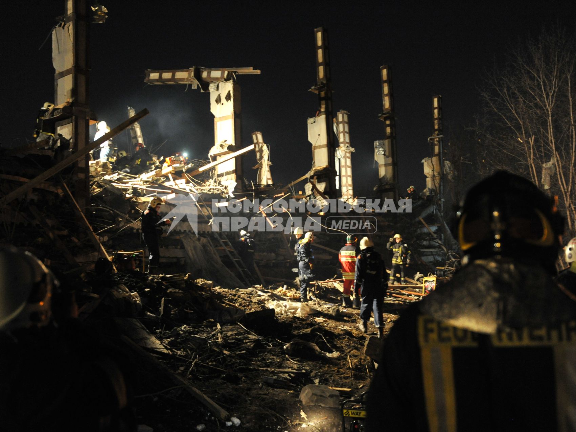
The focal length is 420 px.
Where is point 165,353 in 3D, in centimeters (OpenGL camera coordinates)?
(-169, -191, -581)

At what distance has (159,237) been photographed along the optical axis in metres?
10.6

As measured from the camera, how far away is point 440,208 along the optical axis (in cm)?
2308

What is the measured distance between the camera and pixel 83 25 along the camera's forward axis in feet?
34.7

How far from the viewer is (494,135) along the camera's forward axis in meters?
17.3

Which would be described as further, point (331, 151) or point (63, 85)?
point (331, 151)

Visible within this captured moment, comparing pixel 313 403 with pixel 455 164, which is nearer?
pixel 313 403

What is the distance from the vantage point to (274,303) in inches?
424

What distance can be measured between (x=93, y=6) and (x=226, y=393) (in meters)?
10.5

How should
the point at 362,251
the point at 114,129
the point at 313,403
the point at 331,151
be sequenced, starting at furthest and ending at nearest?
the point at 331,151
the point at 362,251
the point at 114,129
the point at 313,403

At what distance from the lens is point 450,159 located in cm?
3310

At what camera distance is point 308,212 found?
17.7 metres

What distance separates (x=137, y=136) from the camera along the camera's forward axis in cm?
2781

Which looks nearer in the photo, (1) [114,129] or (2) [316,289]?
(1) [114,129]

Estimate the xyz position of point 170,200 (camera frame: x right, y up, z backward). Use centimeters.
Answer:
(-378, 49, -1347)

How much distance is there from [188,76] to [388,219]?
1125 cm

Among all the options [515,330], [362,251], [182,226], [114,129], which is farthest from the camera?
[182,226]

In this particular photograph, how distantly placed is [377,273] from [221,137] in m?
10.4

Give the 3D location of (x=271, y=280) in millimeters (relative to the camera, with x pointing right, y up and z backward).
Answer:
(-597, -2384, -15430)

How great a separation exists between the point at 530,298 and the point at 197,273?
479 inches

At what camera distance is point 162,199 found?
11.8 meters

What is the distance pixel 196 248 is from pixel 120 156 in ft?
28.1

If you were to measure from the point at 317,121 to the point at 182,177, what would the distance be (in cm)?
699
